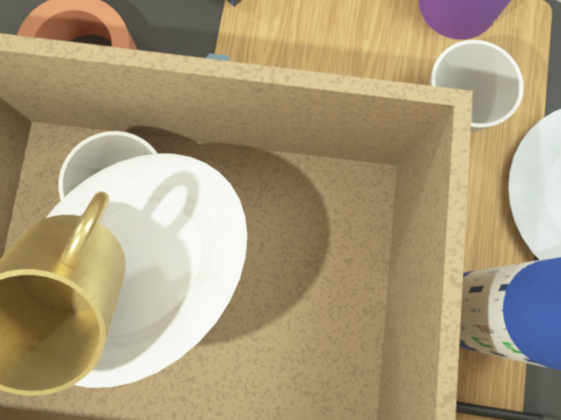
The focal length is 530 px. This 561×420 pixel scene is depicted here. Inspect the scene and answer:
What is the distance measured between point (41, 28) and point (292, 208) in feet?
0.99

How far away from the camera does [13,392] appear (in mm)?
297

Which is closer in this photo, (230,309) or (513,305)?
(513,305)

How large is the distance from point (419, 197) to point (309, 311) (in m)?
0.16

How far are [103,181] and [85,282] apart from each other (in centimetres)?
16.9

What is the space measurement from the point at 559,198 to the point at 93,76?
17.96 inches

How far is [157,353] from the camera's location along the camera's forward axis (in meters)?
0.35

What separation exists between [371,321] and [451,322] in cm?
16.8

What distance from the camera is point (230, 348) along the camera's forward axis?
0.50 m

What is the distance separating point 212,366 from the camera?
500 mm

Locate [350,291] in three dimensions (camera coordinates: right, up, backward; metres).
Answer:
(0.069, -0.079, -0.516)

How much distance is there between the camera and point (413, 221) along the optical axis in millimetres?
449

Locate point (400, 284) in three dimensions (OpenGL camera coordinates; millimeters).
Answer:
(106, -66, -467)

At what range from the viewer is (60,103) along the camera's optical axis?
1.546 ft

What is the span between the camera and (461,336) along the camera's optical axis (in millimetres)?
466

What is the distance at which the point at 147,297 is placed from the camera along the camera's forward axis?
0.39m

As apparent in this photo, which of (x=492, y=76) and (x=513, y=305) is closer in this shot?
(x=513, y=305)

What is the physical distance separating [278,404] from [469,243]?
245 millimetres

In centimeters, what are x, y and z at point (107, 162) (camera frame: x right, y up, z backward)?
(-16.8, 4.6, -51.3)

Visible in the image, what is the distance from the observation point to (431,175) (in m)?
0.41
